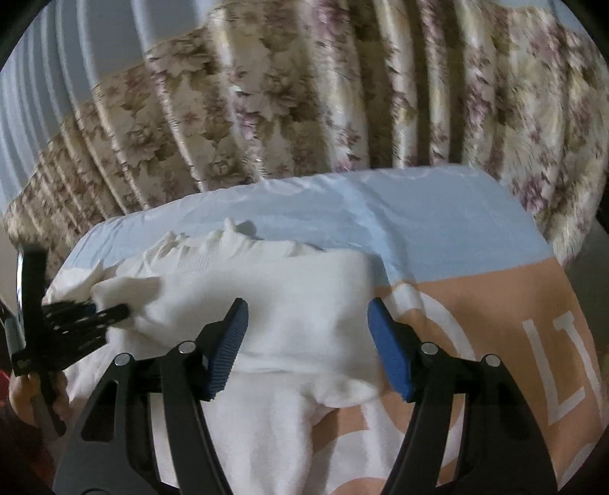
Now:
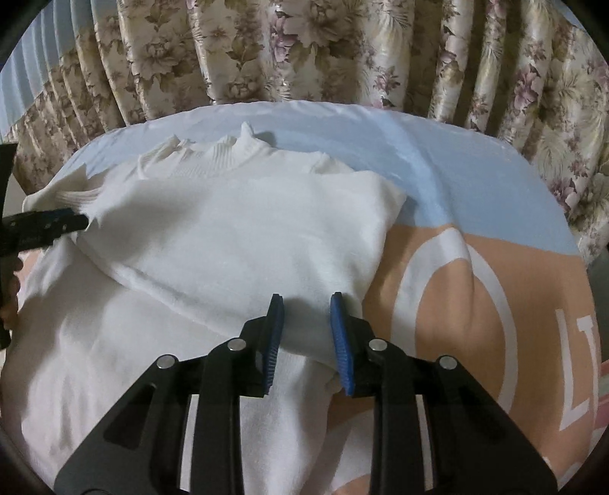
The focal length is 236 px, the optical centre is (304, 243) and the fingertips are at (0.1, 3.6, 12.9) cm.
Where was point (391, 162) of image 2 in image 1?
[351, 230]
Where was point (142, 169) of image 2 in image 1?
[149, 265]
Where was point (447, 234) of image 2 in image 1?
[399, 290]
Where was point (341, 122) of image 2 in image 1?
[308, 197]
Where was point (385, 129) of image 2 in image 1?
[346, 196]
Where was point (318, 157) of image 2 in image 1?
[290, 244]
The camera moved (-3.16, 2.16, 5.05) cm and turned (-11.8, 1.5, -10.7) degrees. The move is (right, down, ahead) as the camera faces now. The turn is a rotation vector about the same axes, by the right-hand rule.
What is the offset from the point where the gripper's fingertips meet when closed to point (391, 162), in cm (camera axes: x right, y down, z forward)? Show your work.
In image 1: (351, 230)
Lens distortion: too large to triangulate
Depth by eye ≈ 21.3 cm
Right of the camera ≈ 8.6 cm
Down from the camera ≈ -8.1 cm
From the fingertips = (right, down, depth) − fingertips = (8.6, -8.1, 21.3) − (0.1, 3.6, 12.9) = (8.5, -11.7, 8.4) cm
Would the fingertips close on that exact spot? no
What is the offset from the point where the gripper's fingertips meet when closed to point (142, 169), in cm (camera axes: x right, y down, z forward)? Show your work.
In image 1: (149, 265)
Lens distortion: too large to triangulate
Depth by eye ≈ 23.7 cm
Right of the camera ≈ -20.7 cm
Down from the camera ≈ -9.5 cm
From the fingertips = (right, down, depth) − fingertips = (-20.7, -9.5, 23.7) − (0.1, 3.6, 12.9) = (-20.8, -13.1, 10.8) cm
Would the fingertips close on that exact spot? no
